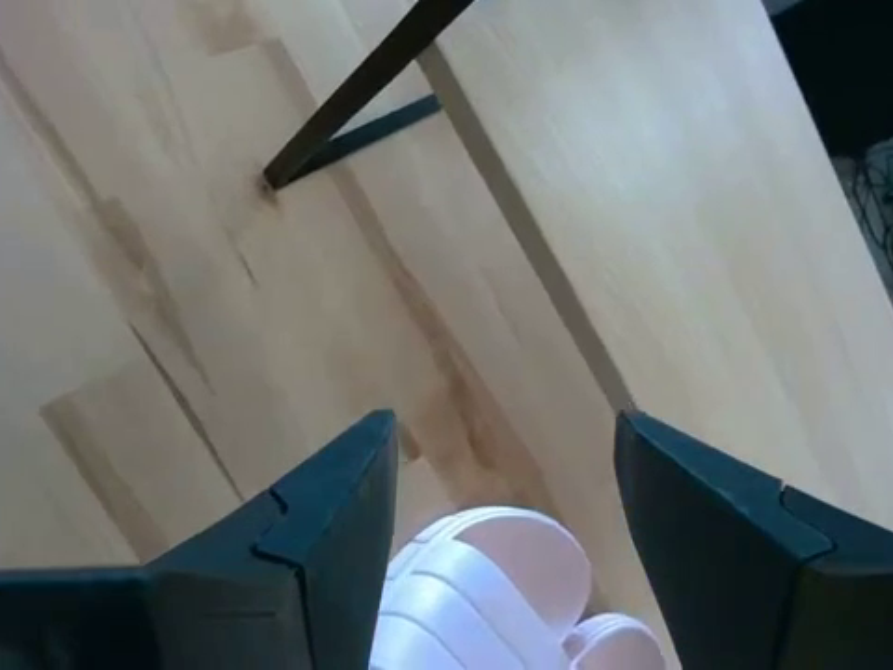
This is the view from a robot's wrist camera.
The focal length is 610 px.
If the arm jogs its gripper a bit to the right in the camera image, does that move it away from or toward the black frame bar located at (311,149)? Away from
If a cursor that belongs on the black frame bar located at (311,149) sat on the pink slide located at (490,576) instead, which way would it be off, left or right? Right
